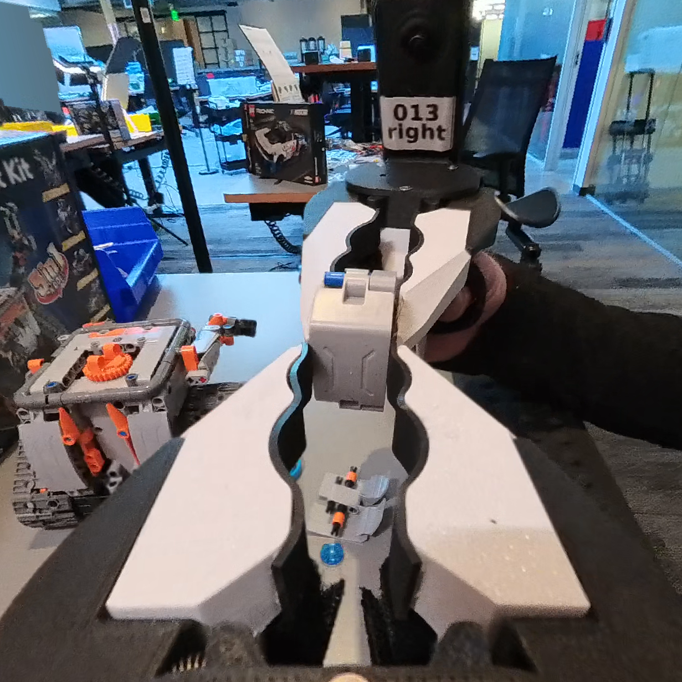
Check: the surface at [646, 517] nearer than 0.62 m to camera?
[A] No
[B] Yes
A
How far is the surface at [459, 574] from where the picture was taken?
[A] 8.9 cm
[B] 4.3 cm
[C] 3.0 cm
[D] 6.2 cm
D
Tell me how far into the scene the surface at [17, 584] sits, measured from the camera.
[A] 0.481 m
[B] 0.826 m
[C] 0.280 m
C
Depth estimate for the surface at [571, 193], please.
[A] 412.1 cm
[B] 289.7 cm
A
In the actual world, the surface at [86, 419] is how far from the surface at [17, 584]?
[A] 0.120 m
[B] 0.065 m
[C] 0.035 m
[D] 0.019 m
A
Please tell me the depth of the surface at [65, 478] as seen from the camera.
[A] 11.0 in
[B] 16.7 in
A
